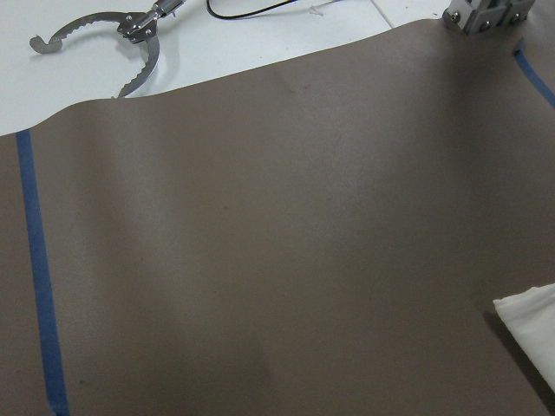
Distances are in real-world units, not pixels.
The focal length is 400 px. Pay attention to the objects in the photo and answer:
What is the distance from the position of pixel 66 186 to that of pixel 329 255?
185 millimetres

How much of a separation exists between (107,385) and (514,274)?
0.252 m

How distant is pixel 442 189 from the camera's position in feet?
0.928

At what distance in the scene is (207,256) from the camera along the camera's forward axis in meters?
0.257

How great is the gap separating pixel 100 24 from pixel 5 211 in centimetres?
33.4

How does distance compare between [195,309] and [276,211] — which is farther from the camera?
[276,211]

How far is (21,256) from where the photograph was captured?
0.834 ft

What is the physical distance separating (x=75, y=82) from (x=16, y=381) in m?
0.351

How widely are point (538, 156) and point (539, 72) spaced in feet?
0.296

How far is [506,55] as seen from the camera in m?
0.345

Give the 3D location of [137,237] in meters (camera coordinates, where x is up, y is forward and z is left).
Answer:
(-0.017, 0.262, 0.091)

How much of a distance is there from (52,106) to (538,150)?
472 mm

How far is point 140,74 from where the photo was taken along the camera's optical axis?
44.9 cm

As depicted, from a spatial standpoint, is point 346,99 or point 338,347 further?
point 346,99

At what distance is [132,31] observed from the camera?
18.51 inches

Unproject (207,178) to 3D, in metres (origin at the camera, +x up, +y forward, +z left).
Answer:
(0.023, 0.284, 0.049)

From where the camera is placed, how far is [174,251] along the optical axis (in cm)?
25.8

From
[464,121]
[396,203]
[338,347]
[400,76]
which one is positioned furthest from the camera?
[400,76]

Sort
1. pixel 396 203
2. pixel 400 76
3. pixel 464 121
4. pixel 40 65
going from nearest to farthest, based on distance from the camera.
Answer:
pixel 396 203 → pixel 464 121 → pixel 400 76 → pixel 40 65

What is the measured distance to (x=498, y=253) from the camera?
26.1 cm

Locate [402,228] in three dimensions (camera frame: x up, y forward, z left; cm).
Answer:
(-1.2, 26.8, -8.3)

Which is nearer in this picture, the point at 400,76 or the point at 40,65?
the point at 400,76

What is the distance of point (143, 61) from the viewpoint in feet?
1.566
